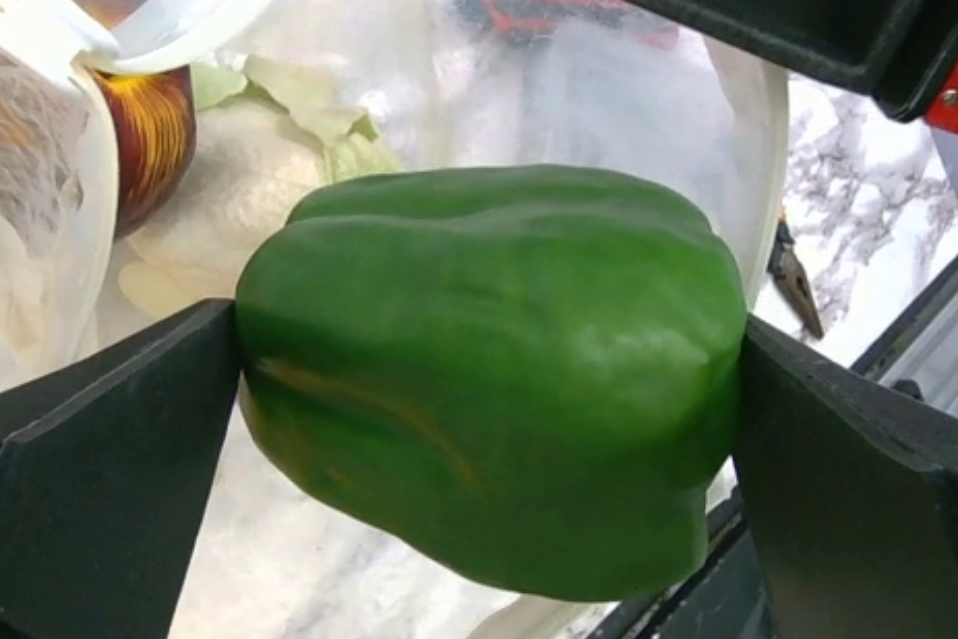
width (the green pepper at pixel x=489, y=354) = 8.2 cm.
